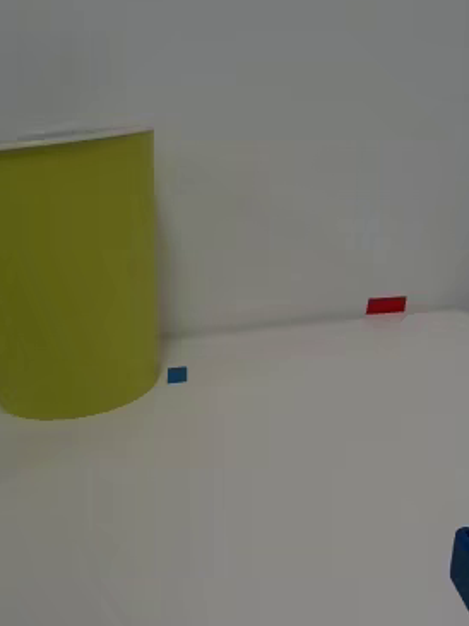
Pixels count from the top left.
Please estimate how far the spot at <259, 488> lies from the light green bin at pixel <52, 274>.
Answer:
229 mm.
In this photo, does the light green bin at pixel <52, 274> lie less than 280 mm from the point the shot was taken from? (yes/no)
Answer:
No.
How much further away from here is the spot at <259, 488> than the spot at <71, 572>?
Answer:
73 mm.
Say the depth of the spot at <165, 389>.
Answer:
615 mm.
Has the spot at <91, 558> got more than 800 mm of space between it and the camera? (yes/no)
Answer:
No.
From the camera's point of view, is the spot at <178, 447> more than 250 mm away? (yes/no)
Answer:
Yes.
